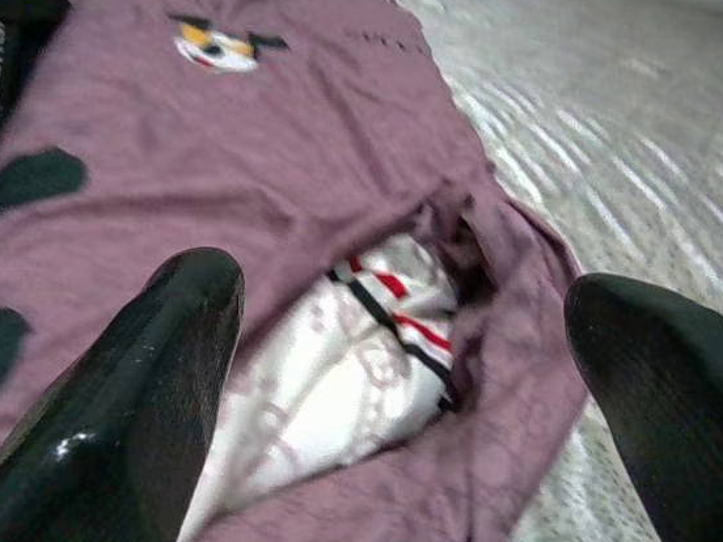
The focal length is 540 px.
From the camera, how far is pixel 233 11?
2.124 feet

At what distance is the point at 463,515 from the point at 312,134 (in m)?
0.359

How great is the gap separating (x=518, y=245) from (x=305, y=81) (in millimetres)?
378

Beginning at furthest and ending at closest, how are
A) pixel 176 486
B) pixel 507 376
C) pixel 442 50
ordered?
pixel 442 50 → pixel 507 376 → pixel 176 486

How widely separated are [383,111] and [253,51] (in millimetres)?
172

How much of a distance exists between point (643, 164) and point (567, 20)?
56.2 centimetres

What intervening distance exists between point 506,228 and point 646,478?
0.620 feet

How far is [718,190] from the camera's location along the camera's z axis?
59.8 cm

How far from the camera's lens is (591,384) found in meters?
0.094

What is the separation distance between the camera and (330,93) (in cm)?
54.2

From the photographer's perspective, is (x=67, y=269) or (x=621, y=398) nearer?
(x=621, y=398)

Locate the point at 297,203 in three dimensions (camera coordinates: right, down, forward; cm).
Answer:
(-4.5, -4.8, 37.6)

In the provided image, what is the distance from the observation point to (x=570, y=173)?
557mm

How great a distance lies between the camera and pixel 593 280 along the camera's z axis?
0.093m

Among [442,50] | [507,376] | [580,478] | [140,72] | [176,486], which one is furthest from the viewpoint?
[442,50]

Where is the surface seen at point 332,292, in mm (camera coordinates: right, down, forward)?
(-15, 11, 277)

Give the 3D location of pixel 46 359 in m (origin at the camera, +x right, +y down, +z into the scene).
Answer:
(-0.148, 0.041, 0.254)

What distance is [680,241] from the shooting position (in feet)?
1.638

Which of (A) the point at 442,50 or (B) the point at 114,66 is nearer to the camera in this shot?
(B) the point at 114,66

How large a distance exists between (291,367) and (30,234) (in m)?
0.191

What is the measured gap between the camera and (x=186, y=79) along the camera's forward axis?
51.0 centimetres

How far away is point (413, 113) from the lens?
1.769 feet

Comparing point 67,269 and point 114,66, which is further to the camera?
point 114,66
